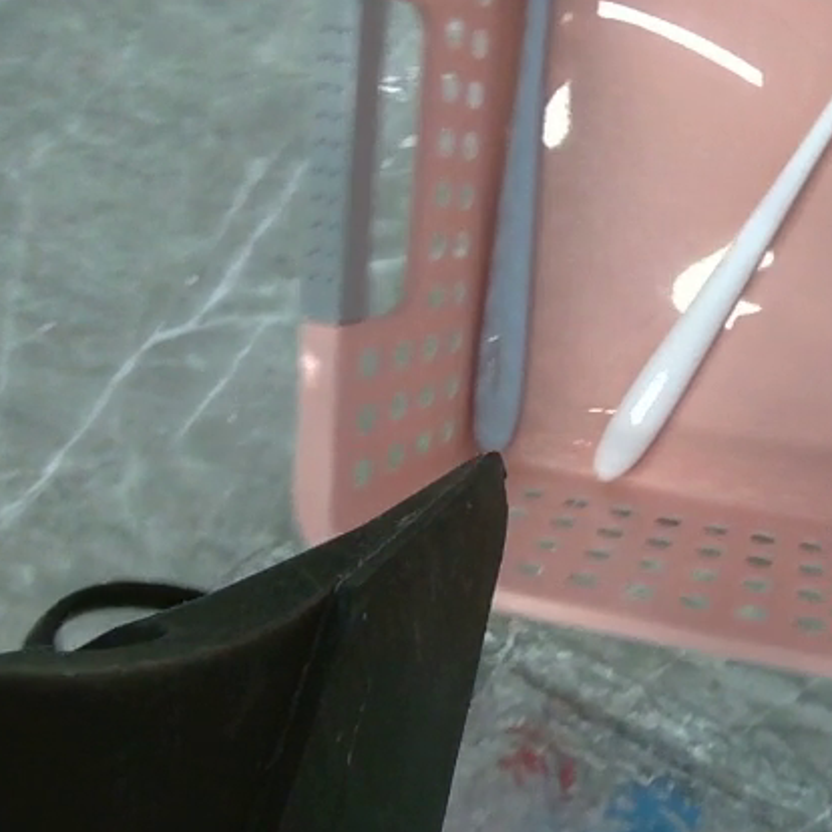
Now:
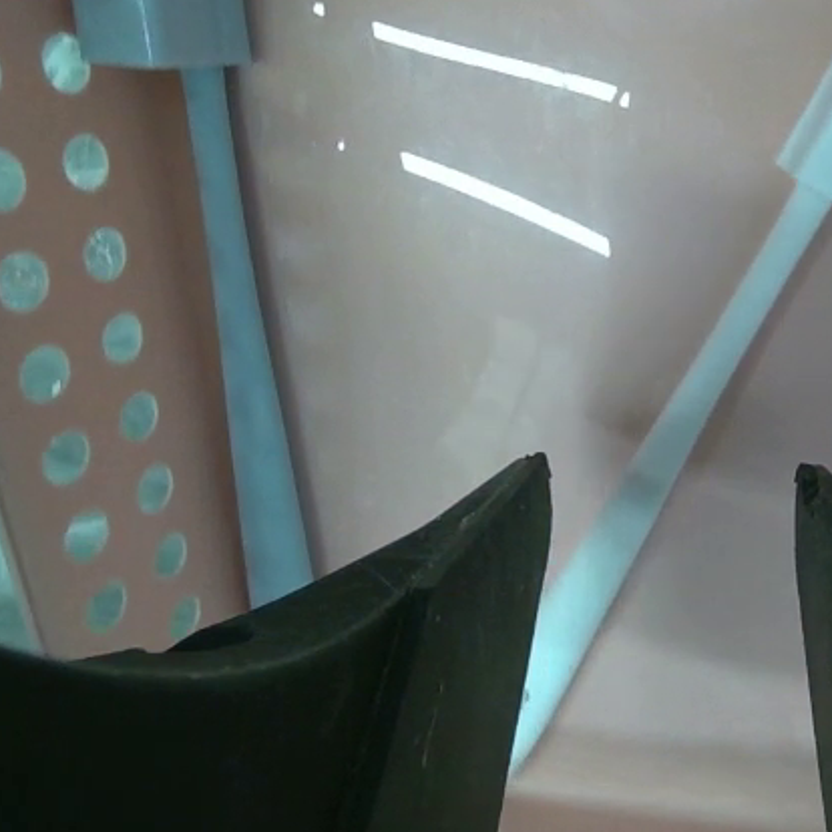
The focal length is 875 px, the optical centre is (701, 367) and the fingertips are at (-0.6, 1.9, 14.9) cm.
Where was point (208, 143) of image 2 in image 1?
[536, 1]
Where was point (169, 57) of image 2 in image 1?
out of view
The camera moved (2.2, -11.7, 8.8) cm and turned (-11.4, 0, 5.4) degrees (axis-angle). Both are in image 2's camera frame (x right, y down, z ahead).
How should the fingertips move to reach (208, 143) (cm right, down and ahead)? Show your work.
In image 1: (536, 1)
Lens distortion: small
Without the rotation = (536, 1) rotated by (11.4, 0, -5.4) degrees = (471, -205)
Disparity in y = -205 - 143 = -348 px
Pixels from centre = -205 - 367 = -572 px
Depth = (focal length · move down - pixels from centre · move ahead) / disparity = (875 · (-11.7) - (-572) · 8.8) / (-348) = (-10237.5 - (-5033.6)) / (-348) = -5203.9 / (-348) = 15.0 cm
Right of the camera = (x - centre x) · depth / focal length = (208 - 701) · 15.0 / 875 = -8.5 cm
Down from the camera = (y - centre y) · depth / focal length = (143 - 367) · 15.0 / 875 = -3.8 cm
Offset = (right, down, depth) - fingertips = (-8.5, -3.8, 15.0) - (-0.6, 1.9, 14.9) = (-7.9, -5.7, 0.1) cm
If I closed now, would that point be between the fingertips? no
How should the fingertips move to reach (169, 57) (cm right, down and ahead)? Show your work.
In image 1: out of view, so can't triangulate
Depth ≈ 13.0 cm
Right of the camera = (x - centre x) · depth / focal length = (169 - 701) · 13.0 / 875 = -7.9 cm
Down from the camera = (y - centre y) · depth / focal length = (57 - 367) · 13.0 / 875 = -4.6 cm
Offset = (right, down, depth) - fingertips = (-7.9, -4.6, 13.0) - (-0.6, 1.9, 14.9) = (-7.3, -6.5, -1.9) cm
If I closed now, would that point be between the fingertips? no
